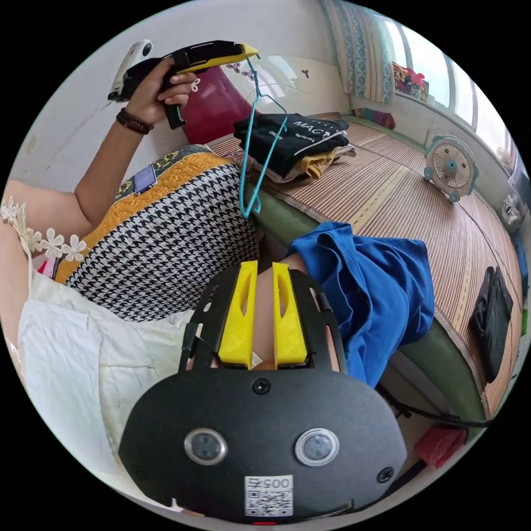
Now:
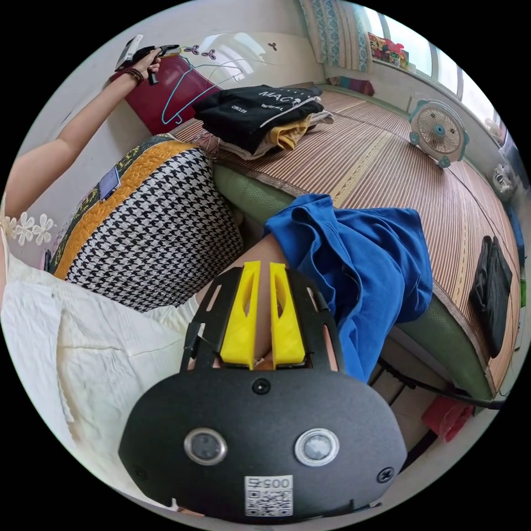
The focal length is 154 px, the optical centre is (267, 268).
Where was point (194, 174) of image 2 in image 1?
[229, 188]
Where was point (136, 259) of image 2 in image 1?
[161, 255]
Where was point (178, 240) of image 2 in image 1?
[203, 245]
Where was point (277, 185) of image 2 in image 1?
[303, 208]
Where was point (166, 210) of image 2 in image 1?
[198, 215]
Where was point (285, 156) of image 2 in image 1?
[311, 184]
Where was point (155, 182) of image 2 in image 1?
[193, 188]
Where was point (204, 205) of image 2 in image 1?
[233, 217]
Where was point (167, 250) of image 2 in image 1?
[191, 253]
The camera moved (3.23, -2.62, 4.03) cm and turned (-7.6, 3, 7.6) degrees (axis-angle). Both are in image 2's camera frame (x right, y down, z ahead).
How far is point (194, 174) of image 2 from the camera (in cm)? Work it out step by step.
In image 1: (229, 188)
Lens distortion: too large to triangulate
Estimated depth ≈ 42.0 cm
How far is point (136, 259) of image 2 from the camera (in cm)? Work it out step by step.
In image 1: (161, 255)
Lens distortion: too large to triangulate
Estimated depth ≈ 41.2 cm
